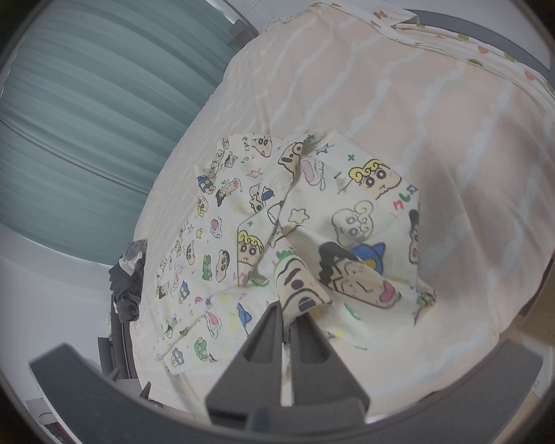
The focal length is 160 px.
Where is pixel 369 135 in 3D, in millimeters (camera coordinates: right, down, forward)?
(103, -98, 150)

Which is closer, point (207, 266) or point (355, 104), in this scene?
point (355, 104)

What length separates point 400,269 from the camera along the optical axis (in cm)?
9.9

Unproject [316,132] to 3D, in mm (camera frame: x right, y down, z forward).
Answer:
(48, -110, 177)

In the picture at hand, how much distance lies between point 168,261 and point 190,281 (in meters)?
0.175

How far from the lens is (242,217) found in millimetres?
225

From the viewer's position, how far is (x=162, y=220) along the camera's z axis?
22.84 inches

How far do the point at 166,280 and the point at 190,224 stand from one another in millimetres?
199

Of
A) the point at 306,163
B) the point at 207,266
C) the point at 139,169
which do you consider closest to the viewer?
the point at 306,163

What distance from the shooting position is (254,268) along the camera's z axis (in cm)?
19.5

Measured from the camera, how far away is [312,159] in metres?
0.181

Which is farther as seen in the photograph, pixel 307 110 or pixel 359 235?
pixel 307 110

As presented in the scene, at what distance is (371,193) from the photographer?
0.133 metres

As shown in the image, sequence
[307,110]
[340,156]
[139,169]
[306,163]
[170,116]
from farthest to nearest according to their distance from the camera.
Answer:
[139,169]
[170,116]
[307,110]
[306,163]
[340,156]

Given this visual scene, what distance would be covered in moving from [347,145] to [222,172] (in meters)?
0.244

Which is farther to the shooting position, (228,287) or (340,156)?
(228,287)

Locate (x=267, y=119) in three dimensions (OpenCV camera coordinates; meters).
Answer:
(-0.020, -0.197, 0.273)

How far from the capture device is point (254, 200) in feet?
0.756

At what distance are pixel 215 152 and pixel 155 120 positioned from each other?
1.246 m

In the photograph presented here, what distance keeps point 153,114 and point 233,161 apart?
4.641 ft

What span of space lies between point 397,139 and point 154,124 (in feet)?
5.453

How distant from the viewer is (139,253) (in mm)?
641

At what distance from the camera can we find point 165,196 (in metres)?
0.672
